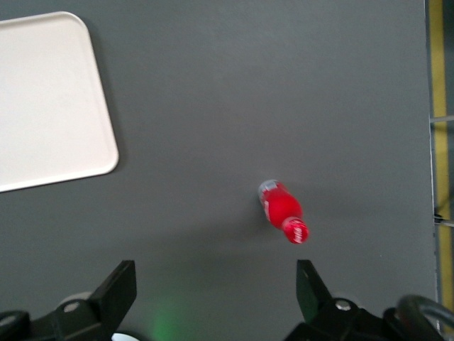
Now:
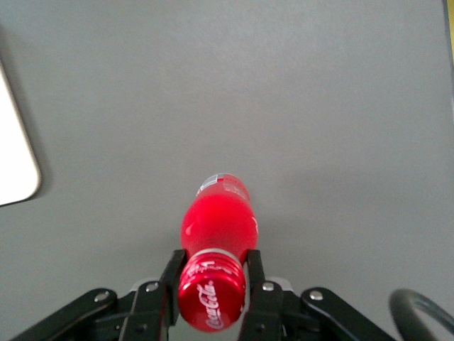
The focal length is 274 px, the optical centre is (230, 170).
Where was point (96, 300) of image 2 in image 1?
on the gripper
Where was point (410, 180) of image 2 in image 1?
[395, 174]
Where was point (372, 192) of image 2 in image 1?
[368, 182]
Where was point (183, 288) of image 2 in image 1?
moved
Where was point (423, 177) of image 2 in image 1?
[404, 173]
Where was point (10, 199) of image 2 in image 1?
[92, 174]
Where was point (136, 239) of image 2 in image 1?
[189, 210]
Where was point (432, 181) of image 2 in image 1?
[411, 176]
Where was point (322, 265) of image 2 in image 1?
[328, 235]
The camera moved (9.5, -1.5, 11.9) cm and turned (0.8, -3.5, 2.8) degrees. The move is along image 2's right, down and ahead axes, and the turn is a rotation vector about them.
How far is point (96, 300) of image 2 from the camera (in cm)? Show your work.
Match in image 1: it moves with the camera, so can't triangulate
Depth by eye ≈ 10.1 cm
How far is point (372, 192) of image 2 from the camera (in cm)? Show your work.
Match in image 1: (368, 182)
Lens distortion: small
With the camera's turn undone = (368, 182) rotated by (-0.8, 3.5, -2.8) degrees = (390, 179)
Parallax in x = 390 - 372 = 18 px
Pixels from centre = 390 - 230 = 160 px
Depth = (focal length · move right - pixels from centre · move ahead) / parallax = (274 · 9.5 - 160 · 11.9) / 18 = (2603 - 1904) / 18 = 699 / 18 = 38.8 cm
